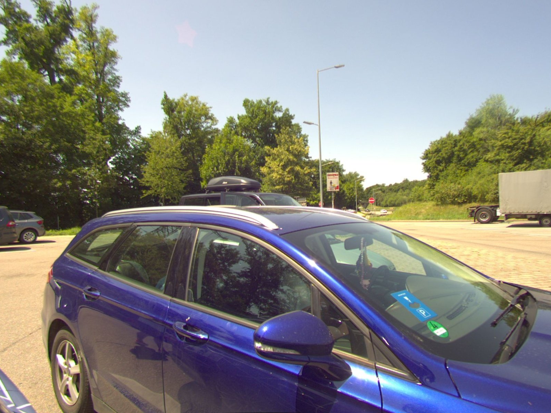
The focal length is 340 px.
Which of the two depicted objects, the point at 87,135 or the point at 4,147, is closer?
the point at 4,147

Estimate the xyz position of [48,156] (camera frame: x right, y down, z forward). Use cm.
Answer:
(-1752, -371, 2606)

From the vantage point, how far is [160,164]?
3060 centimetres

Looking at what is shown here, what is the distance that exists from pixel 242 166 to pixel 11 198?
19287 mm

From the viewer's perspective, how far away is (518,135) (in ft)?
119

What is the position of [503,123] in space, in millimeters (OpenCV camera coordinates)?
(27986, -9926, 42847)

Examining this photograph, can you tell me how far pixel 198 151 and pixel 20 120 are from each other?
26.5 meters

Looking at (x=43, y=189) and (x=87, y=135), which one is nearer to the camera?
(x=43, y=189)

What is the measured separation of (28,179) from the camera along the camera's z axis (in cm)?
2380

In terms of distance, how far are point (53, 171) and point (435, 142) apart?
156 feet

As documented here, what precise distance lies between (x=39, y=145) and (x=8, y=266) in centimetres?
1851

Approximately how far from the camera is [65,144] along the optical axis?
987 inches

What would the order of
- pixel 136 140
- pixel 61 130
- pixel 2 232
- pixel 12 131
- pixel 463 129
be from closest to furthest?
1. pixel 2 232
2. pixel 12 131
3. pixel 61 130
4. pixel 136 140
5. pixel 463 129

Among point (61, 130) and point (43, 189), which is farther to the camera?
point (61, 130)

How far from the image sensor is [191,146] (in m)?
44.7

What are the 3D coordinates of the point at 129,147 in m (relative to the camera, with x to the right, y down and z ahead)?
(-17.40, -6.78, 40.45)

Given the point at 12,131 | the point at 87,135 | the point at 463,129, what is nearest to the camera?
the point at 12,131

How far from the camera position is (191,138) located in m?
49.7

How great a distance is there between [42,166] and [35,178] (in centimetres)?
259

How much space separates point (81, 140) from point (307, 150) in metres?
18.3

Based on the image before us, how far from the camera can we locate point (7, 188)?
23016 millimetres

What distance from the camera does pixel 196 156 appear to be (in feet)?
154

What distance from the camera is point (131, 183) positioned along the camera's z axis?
41129 millimetres
